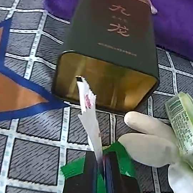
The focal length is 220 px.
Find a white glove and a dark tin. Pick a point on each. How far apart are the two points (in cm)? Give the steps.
White glove: at (148, 140), depth ≈ 16.8 cm
Dark tin: at (110, 47), depth ≈ 16.0 cm
Offset in the image plane ≈ 7.7 cm
Depth offset = 16.8 − 16.0 = 0.8 cm
Total distance = √(offset in the image plane² + depth offset²) = √(7.7² + 0.8²) = 7.7 cm
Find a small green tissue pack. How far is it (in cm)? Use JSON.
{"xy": [192, 136], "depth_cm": 15.3}
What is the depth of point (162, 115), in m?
0.224
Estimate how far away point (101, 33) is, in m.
0.166
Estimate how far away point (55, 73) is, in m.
0.170
